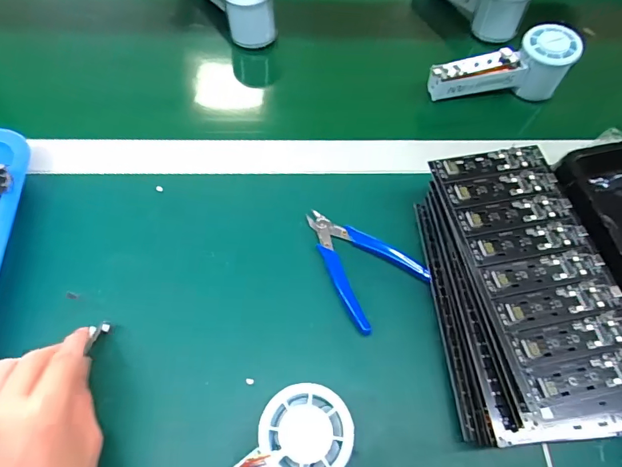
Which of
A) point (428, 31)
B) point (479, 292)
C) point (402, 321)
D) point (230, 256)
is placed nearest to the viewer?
point (479, 292)

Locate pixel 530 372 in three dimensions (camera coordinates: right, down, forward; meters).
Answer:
(0.143, 0.091, 0.279)

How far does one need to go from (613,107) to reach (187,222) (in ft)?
1.793

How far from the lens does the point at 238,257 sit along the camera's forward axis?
384 mm

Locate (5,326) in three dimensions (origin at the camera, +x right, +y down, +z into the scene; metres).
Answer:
(-0.232, 0.071, 0.325)

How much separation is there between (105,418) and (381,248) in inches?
10.12

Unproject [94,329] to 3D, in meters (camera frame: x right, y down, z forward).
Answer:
(-0.166, 0.074, 0.328)

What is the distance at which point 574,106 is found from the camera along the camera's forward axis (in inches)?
24.45

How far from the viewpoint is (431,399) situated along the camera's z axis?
32.1 centimetres

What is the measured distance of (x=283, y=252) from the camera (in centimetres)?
38.2

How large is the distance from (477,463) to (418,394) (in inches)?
2.35

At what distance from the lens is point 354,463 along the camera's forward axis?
31.1 centimetres

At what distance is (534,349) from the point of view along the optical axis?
0.282 meters

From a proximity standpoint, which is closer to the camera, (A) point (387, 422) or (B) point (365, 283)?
(A) point (387, 422)

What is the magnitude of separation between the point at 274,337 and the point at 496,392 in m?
0.170

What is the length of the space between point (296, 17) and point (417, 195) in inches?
16.09

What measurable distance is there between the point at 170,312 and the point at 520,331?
0.889 feet

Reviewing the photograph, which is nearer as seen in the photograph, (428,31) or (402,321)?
(402,321)

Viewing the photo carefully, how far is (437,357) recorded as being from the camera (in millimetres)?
333

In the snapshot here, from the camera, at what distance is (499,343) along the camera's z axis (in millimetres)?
291

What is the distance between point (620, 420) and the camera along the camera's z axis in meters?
0.284

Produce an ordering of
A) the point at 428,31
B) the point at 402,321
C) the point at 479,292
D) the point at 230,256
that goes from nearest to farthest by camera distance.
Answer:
the point at 479,292, the point at 402,321, the point at 230,256, the point at 428,31

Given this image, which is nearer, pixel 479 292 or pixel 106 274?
pixel 479 292
